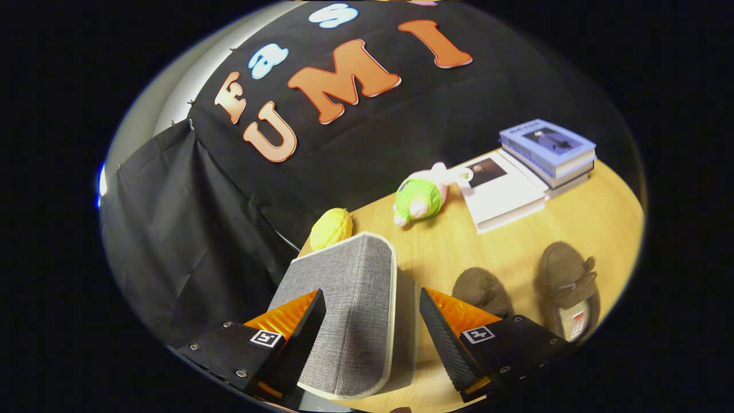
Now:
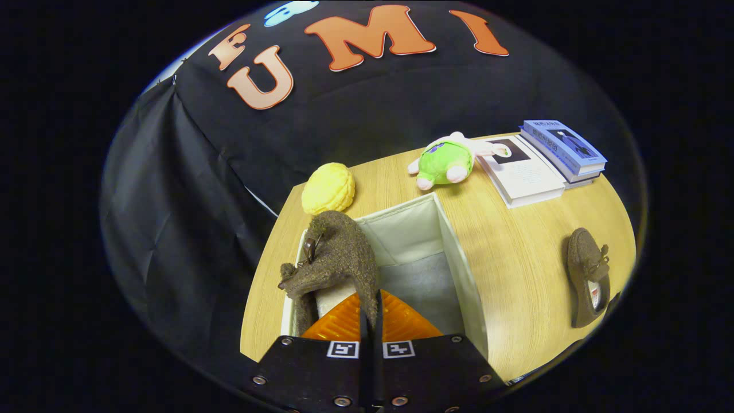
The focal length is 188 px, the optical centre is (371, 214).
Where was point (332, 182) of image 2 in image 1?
[330, 225]
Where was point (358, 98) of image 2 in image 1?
[351, 147]
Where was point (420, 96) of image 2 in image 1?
[402, 134]
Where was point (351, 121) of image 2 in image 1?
[351, 168]
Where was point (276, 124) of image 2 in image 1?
[292, 175]
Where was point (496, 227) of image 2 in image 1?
[462, 255]
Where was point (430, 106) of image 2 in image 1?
[415, 142]
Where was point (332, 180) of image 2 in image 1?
[330, 224]
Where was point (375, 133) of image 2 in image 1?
[373, 176]
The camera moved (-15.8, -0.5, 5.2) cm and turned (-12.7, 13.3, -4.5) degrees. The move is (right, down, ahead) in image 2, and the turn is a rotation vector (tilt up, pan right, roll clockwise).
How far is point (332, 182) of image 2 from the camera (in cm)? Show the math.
In image 1: (330, 225)
Lens distortion: small
With the camera's turn undone = (330, 225) rotated by (12.7, -13.3, 4.5) degrees = (281, 177)
Shift in x = 281 - 332 = -51 px
Pixels from centre = 281 - 371 = -90 px
Depth = (focal length * move right - pixels from centre * move ahead) / shift = (188 * (-15.8) - (-90) * 5.2) / (-51) = (-2970.4 - (-468)) / (-51) = -2502.4 / (-51) = 49.1 cm
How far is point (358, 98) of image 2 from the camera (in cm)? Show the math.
In image 1: (351, 147)
Lens distortion: too large to triangulate
Depth by eye ≈ 54.4 cm
